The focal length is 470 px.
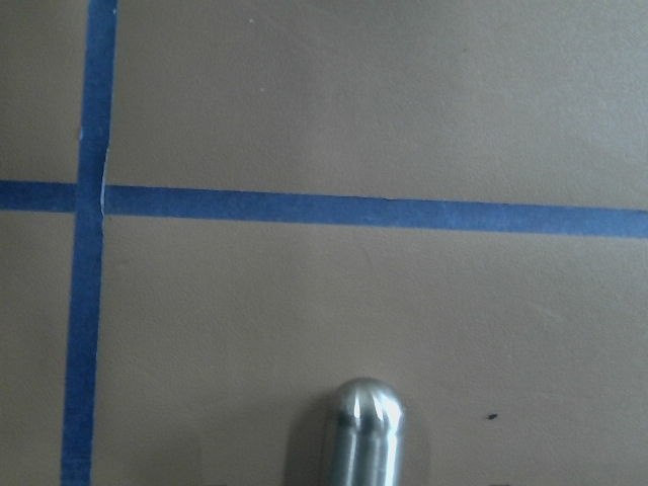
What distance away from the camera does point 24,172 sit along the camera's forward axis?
15.3 centimetres

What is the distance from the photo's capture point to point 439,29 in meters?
0.16

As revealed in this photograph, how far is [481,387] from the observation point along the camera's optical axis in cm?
15.7

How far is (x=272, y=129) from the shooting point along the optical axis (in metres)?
0.16

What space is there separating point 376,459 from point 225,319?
0.209 feet

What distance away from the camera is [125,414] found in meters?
0.15

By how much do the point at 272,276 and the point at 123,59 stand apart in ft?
0.29

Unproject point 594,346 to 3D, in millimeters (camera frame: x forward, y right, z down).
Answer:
(158, 91, 34)

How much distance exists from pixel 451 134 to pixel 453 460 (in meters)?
0.11

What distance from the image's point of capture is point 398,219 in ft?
0.52

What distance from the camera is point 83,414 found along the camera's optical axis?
0.15 metres

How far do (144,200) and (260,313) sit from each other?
0.174ft

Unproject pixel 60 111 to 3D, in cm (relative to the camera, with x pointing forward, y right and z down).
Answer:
(15.4, -8.7, -4.4)

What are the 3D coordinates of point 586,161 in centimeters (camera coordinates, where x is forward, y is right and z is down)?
(16.1, 9.0, -2.9)

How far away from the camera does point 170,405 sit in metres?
0.15

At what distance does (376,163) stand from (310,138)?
0.02 m

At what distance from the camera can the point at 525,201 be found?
6.27 inches

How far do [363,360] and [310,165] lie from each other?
6.7cm
